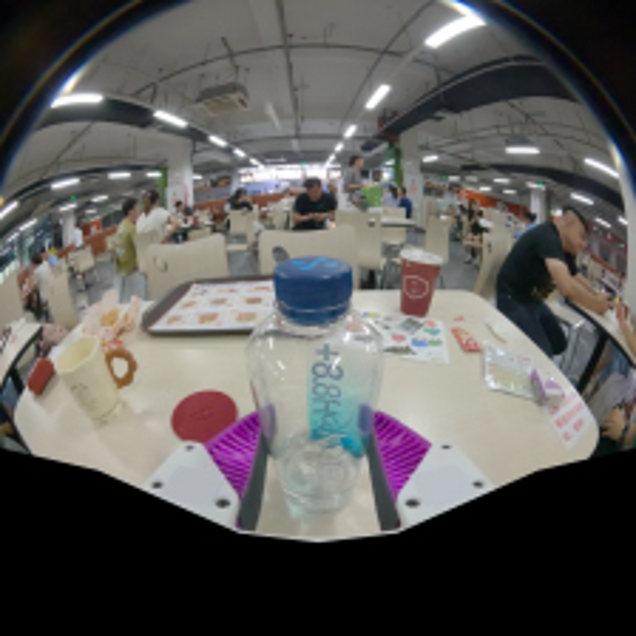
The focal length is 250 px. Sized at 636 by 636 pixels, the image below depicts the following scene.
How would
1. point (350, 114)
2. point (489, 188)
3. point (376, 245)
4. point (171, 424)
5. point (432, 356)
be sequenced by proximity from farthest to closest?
point (489, 188) → point (350, 114) → point (376, 245) → point (432, 356) → point (171, 424)

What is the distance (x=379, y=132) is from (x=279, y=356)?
23.916 ft

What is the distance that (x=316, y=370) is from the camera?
81 millimetres

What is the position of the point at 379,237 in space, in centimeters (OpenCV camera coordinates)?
(43.3, -57.9, 170.9)

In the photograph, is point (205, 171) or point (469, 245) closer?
point (469, 245)

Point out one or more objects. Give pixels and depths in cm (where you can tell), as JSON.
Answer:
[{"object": "red paper cup", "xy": [421, 282], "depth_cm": 45.4}, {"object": "dark tray", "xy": [214, 305], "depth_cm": 53.5}, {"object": "person", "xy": [540, 276]}, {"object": "flat red disc", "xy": [203, 415], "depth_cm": 26.5}, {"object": "clear plastic water bottle", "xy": [313, 384]}, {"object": "paper holder", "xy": [103, 364]}]

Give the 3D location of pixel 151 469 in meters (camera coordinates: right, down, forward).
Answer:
(-0.186, 0.170, 0.183)

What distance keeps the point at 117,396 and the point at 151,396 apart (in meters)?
0.058

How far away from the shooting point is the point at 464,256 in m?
4.107

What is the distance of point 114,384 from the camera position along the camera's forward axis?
240 millimetres

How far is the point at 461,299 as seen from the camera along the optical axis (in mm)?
579

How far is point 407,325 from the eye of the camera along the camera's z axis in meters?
0.464

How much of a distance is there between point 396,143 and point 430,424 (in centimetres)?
733.3

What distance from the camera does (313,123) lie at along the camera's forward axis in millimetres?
5183

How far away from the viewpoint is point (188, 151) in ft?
16.260

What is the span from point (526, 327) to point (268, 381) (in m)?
1.279

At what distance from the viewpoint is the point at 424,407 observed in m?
0.280

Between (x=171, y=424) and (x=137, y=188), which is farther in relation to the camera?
(x=137, y=188)
